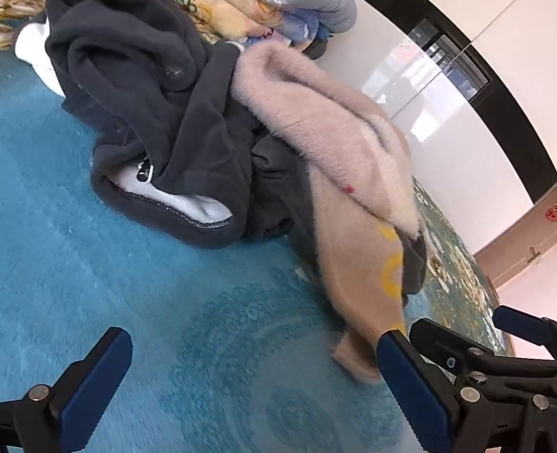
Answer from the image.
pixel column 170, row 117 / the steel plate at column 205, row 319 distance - can't see any steel plate
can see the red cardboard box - false
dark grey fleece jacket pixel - column 150, row 96
